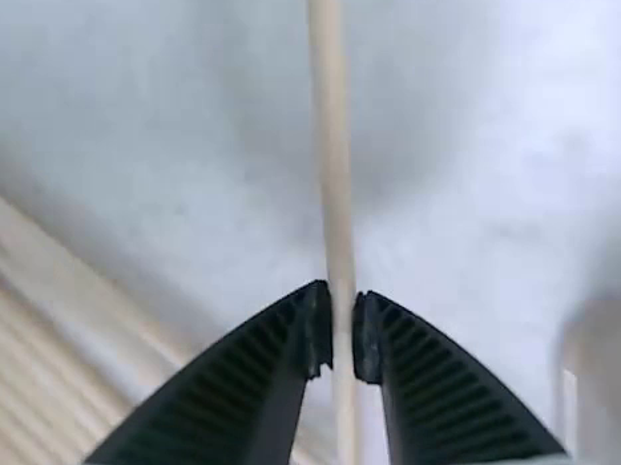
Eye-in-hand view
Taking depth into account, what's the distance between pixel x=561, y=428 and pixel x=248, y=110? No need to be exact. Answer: Roughly 120 mm.
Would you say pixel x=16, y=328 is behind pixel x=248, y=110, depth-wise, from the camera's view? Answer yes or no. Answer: Yes.
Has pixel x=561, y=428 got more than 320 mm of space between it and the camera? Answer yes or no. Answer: No.
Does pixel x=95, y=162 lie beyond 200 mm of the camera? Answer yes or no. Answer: No.
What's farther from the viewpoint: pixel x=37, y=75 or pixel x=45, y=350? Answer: Pixel x=45, y=350.
